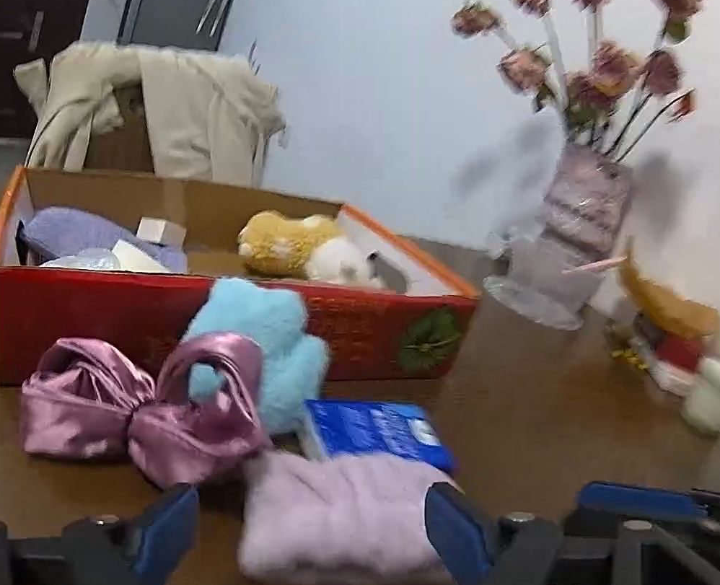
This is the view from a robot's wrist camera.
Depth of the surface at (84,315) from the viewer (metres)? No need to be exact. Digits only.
0.25
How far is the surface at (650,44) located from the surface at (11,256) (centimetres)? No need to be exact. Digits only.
97
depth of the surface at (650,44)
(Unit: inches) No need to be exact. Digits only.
30
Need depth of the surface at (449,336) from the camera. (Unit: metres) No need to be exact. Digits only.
0.40
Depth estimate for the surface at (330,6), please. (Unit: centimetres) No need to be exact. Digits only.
174
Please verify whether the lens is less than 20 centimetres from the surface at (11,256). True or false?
false
